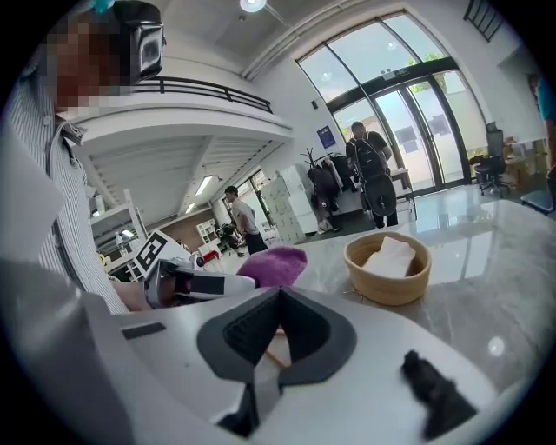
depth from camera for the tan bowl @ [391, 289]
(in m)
Approx. 0.2 metres.
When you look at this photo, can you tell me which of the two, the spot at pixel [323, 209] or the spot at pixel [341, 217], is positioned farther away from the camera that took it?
The spot at pixel [341, 217].
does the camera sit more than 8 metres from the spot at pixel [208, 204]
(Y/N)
N.
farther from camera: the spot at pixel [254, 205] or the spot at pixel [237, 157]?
The spot at pixel [254, 205].
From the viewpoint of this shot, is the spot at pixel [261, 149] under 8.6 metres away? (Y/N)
Y.
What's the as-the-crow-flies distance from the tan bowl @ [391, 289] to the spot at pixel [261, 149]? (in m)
Approx. 4.0 metres.
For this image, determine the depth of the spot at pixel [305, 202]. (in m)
Approx. 2.9 metres.
